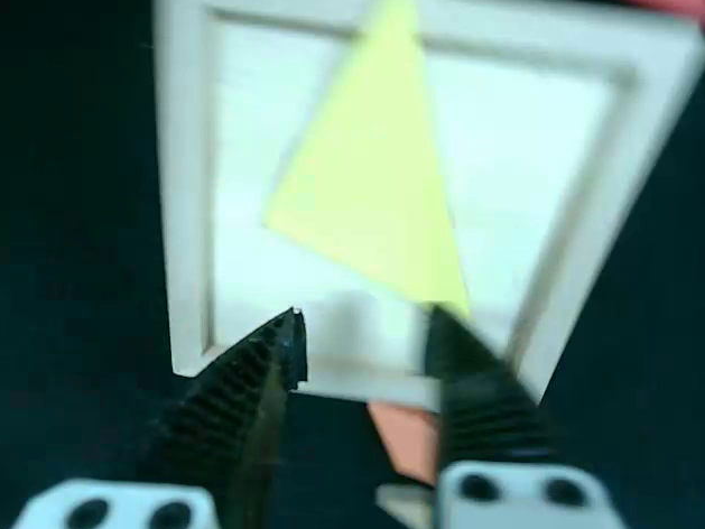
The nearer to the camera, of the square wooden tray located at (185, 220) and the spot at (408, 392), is the square wooden tray located at (185, 220).
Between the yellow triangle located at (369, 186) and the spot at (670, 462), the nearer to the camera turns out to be the yellow triangle located at (369, 186).
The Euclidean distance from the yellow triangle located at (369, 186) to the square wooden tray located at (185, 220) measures 6 cm.
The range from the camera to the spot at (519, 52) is 13 cm.
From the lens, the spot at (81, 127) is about 14 cm away.
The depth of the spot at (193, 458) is 8 cm.
